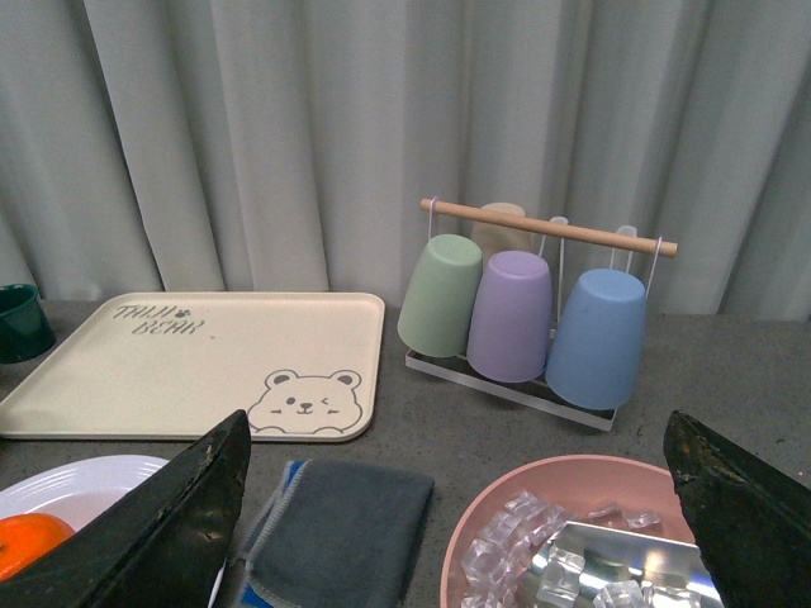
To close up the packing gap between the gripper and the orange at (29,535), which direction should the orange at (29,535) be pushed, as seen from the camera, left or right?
Right.
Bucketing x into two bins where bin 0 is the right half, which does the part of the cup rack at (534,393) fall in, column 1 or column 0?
Column 0.
